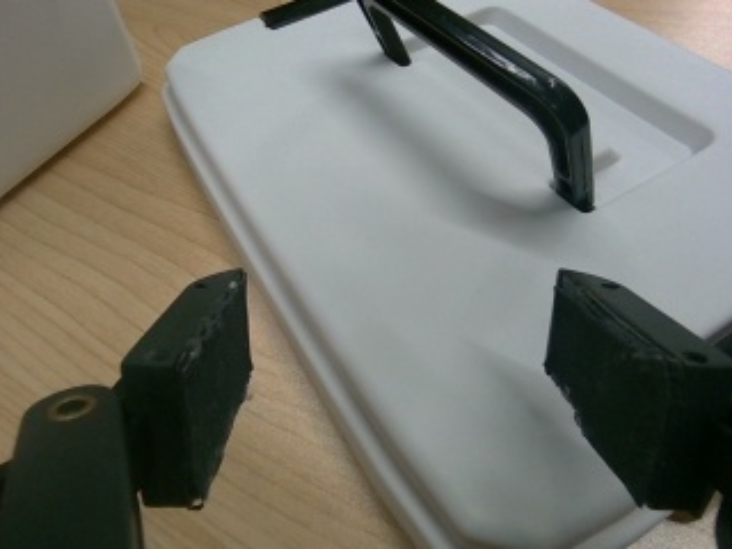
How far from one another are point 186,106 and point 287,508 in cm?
14.8

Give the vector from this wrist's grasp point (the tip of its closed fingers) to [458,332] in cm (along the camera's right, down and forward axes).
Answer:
(1.6, 0.6, 1.1)

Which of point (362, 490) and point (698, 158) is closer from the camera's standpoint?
point (362, 490)

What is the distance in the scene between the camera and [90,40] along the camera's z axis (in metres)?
0.201

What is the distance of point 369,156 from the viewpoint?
0.164m

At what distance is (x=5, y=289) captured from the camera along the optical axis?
177 mm

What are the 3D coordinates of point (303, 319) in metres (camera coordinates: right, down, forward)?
(-0.018, 0.012, 0.138)

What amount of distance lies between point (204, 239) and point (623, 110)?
16.0cm

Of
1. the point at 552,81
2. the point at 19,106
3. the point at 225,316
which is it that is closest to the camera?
the point at 225,316

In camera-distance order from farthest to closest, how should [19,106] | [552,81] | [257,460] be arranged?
[19,106] > [257,460] > [552,81]

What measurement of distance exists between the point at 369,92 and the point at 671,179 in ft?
0.342

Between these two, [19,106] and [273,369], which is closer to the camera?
[273,369]

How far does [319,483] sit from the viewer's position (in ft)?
0.434

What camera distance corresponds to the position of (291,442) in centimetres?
13.9

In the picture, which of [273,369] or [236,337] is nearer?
[236,337]

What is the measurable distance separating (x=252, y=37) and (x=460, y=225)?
13.6 centimetres

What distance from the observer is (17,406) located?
151 millimetres

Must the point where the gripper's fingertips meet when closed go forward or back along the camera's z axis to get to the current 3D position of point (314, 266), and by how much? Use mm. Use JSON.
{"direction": "forward", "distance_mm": 27}

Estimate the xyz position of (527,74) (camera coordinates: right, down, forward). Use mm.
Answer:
(38, -47, 118)

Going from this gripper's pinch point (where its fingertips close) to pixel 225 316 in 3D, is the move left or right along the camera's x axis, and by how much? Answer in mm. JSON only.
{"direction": "left", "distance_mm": 31}

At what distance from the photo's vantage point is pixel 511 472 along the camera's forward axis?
0.340 feet

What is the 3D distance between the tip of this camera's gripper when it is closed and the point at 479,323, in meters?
0.025

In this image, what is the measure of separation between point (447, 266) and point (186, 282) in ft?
0.308

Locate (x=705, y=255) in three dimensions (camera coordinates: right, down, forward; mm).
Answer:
(89, -5, 132)

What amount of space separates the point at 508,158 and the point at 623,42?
3.35 inches

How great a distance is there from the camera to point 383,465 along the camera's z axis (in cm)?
11.6

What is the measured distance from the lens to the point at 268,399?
14.7 centimetres
